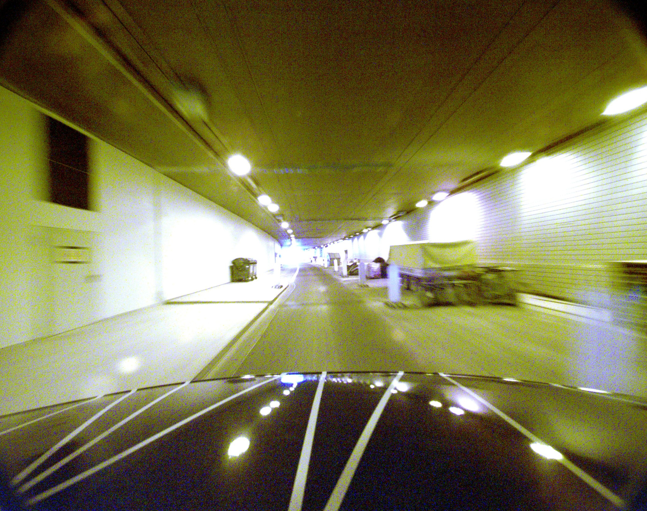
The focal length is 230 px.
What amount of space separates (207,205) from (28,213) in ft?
22.8

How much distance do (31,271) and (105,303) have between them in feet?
5.35

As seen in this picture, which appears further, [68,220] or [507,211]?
[507,211]

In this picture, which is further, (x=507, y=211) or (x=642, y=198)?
(x=507, y=211)

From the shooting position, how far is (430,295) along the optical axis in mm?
6353

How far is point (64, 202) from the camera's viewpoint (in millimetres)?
4567

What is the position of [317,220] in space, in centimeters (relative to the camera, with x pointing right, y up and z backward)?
(-53, 290, -1740)

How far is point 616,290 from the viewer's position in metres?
4.23

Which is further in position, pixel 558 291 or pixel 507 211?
pixel 507 211

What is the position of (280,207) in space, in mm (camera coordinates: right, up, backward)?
(-2418, 2769, -12391)

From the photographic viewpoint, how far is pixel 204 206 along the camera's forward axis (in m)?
10.3

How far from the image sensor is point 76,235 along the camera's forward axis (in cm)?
478

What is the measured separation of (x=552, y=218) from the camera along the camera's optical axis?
6406mm

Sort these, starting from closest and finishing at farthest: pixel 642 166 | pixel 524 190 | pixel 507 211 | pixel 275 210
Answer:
pixel 642 166 → pixel 524 190 → pixel 507 211 → pixel 275 210

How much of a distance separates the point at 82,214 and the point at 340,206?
10.1 metres

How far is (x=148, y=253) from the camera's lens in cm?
683

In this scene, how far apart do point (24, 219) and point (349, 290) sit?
9.66 m

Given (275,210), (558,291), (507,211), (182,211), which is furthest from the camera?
(275,210)

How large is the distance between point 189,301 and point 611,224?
39.2 feet

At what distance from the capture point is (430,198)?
11.7 m

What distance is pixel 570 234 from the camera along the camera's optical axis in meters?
5.94

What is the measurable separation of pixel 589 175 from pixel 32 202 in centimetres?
1178

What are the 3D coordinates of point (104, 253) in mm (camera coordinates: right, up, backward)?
(-5244, 119, -5403)
